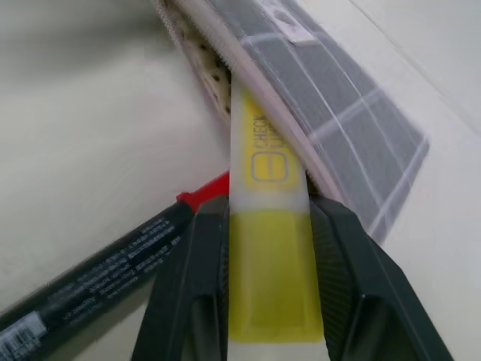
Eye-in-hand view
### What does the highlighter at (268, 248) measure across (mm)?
approx. 23 millimetres

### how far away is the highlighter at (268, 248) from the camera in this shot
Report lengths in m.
approx. 0.081 metres

